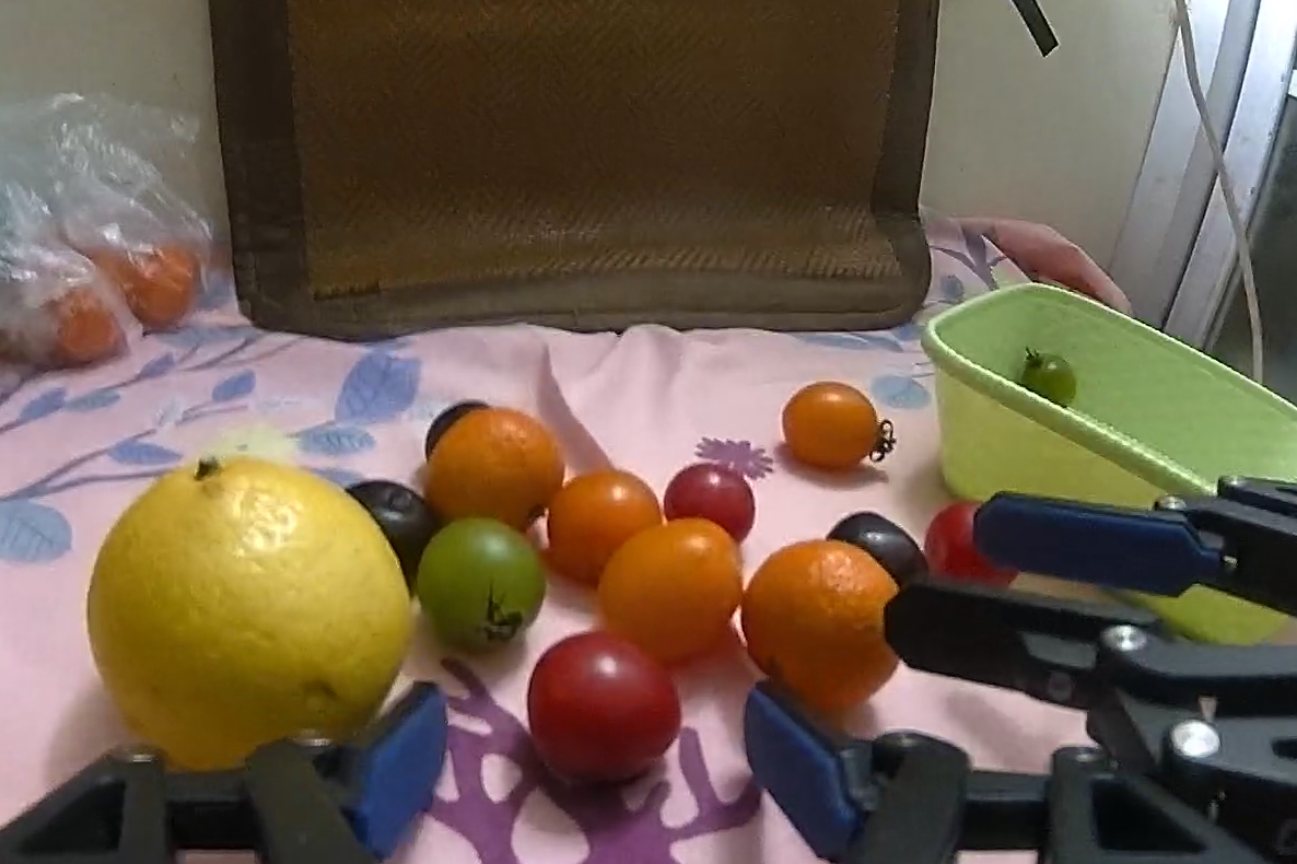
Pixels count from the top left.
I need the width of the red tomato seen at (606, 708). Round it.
0.03 meters.
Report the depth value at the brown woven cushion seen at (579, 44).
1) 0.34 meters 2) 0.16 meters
1)
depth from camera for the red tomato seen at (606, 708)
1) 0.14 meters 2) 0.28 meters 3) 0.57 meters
1)
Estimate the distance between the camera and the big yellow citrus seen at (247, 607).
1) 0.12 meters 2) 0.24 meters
1)
